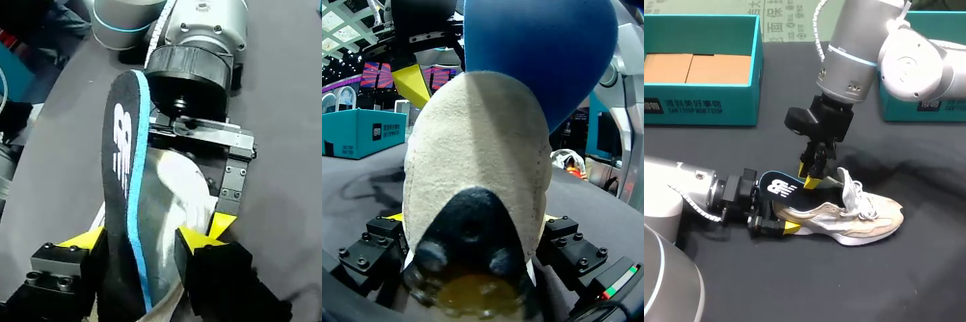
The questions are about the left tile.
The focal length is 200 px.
Pixel column 261, row 144 is at a depth of 22 centimetres.
In this photo, of pixel column 3, row 294 and the dark-blue insole at column 117, row 154, the more distant one is pixel column 3, row 294.
The estimated depth of pixel column 139, row 100 from the camera is 9 centimetres.
Pixel column 162, row 91 and pixel column 78, row 205 differ in depth, and the closer of them is pixel column 162, row 91.
A straight line from pixel column 162, row 91 to the dark-blue insole at column 117, row 154 would be 6 centimetres long.
From where the picture was taken, pixel column 243, row 82 is about 26 centimetres away.
